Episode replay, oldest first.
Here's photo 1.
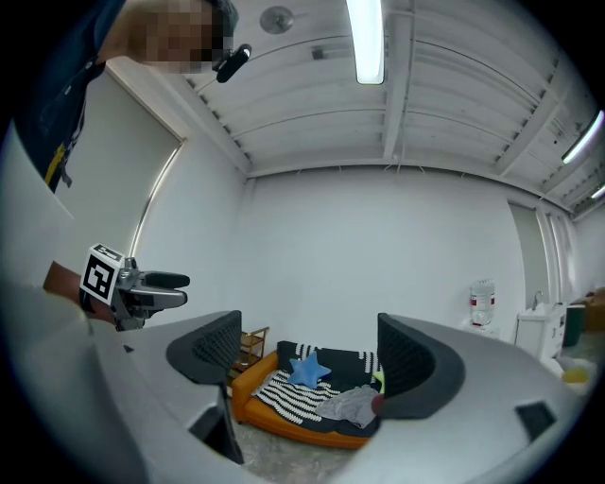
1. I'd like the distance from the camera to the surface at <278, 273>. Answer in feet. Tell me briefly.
About 5.5 feet.
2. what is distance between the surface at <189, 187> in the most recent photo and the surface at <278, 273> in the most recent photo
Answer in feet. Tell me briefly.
Around 4.9 feet.
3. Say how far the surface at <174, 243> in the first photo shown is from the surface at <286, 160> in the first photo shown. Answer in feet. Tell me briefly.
Roughly 6.3 feet in a straight line.
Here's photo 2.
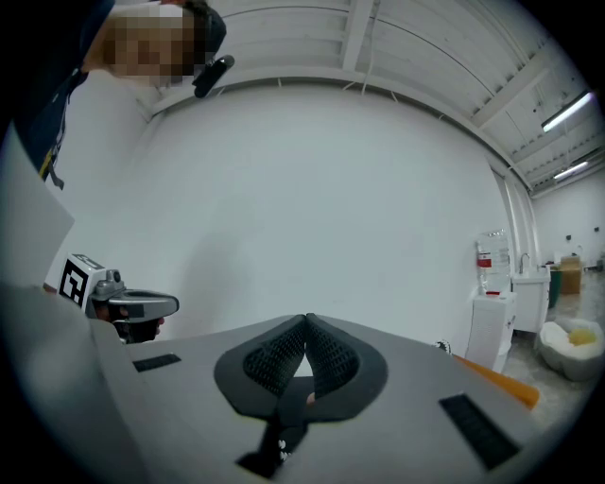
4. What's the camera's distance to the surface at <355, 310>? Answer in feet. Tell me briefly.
The depth is 2.1 feet.
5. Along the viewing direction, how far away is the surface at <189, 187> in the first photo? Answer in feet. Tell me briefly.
4.5 feet.
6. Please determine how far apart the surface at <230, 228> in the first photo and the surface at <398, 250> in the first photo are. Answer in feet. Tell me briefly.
The distance is about 7.3 feet.
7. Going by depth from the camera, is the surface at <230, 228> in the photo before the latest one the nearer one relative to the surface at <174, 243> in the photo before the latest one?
No
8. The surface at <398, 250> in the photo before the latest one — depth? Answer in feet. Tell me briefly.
The surface at <398, 250> in the photo before the latest one sits about 4.6 feet away.
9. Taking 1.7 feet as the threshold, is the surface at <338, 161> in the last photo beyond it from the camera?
Yes
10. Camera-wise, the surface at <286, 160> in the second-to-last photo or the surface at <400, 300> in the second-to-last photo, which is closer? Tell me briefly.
I'd say the surface at <400, 300> in the second-to-last photo.
